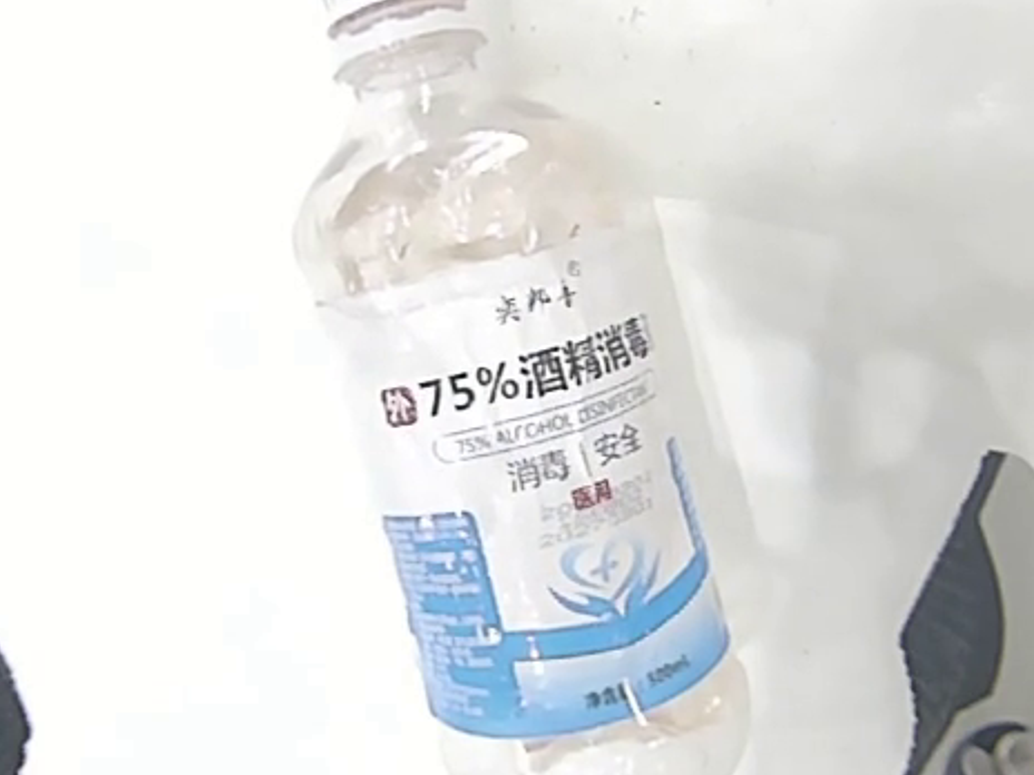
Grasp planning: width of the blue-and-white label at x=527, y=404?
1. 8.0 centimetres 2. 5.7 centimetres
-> 2. 5.7 centimetres
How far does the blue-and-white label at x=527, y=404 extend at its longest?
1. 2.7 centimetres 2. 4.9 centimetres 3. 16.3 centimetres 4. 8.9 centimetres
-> 4. 8.9 centimetres
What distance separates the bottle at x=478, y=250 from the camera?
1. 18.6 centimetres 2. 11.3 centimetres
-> 1. 18.6 centimetres
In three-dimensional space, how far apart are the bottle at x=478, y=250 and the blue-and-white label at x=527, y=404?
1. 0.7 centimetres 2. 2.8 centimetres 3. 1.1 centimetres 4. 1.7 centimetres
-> 2. 2.8 centimetres
